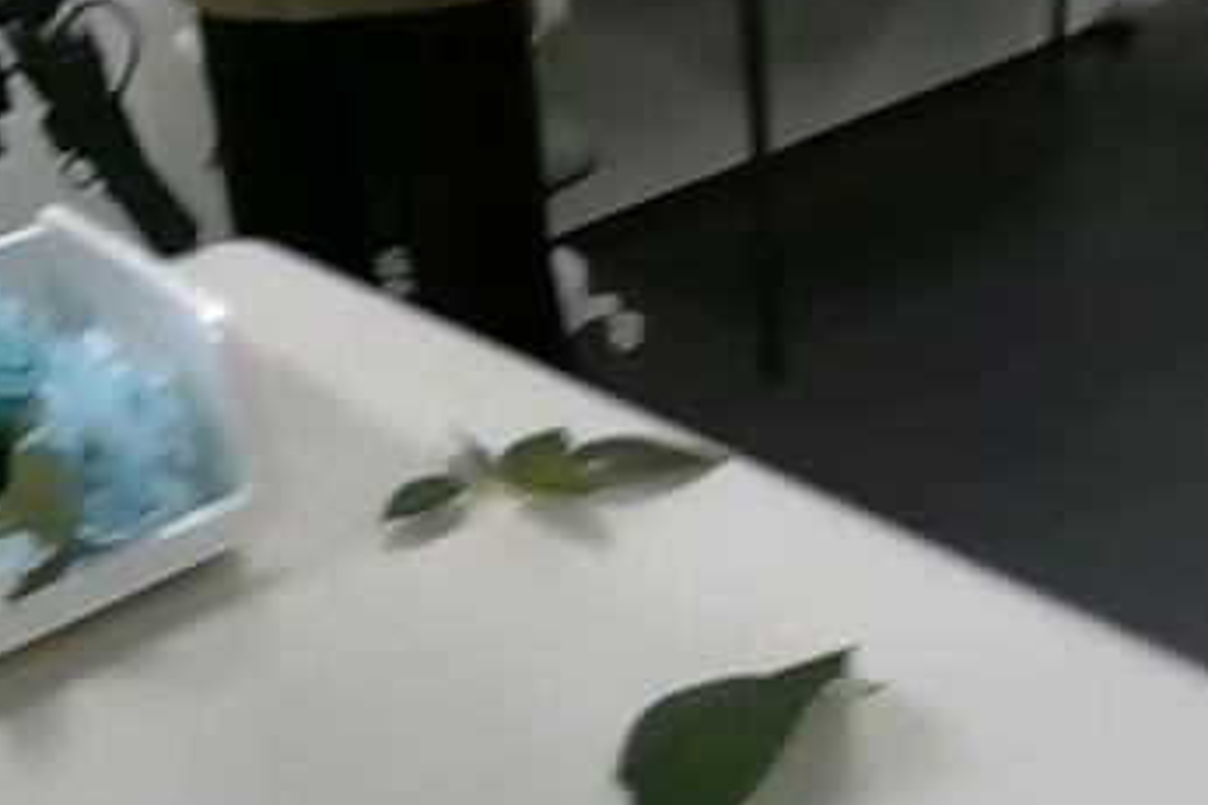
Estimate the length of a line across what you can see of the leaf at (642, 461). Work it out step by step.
Physical span ≈ 6.3 cm
Endpoints: (587, 466), (723, 455)
Apparent span = √((723 − 587)² + (466 − 455)²) = 136 px
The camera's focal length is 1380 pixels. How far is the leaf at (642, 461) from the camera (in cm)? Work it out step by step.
Distance = focal length × physical span / apparent span = 1380 × 6.3 / 136 = 63.9 cm
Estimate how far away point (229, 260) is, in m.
1.016
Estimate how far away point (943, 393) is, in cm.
202.2
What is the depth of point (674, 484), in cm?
63.4
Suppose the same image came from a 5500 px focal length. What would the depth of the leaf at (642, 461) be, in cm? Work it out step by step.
Distance = focal length × physical span / apparent span = 5500 × 6.3 / 136 = 254.8 cm
